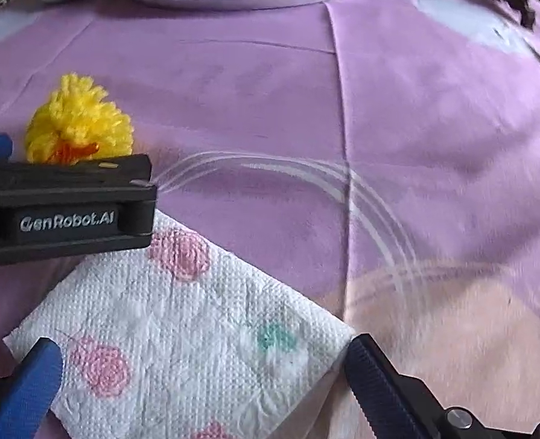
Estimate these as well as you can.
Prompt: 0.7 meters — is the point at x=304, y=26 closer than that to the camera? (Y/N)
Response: Y

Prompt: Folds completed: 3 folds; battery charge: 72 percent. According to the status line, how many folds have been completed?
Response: 3 folds

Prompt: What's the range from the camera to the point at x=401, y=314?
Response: 0.128 meters

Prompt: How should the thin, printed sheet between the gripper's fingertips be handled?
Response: Gently, to avoid tearing it.

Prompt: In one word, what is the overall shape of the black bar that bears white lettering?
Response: Rectangular

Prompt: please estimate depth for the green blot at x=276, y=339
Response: 0.115 meters

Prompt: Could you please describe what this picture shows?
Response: A gripper with dark fingertips is positioned around a patterned white paper towel on a cloth-covered surface, with a fluffy yellow object nearby.

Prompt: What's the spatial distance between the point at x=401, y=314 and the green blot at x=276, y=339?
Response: 0.049 meters

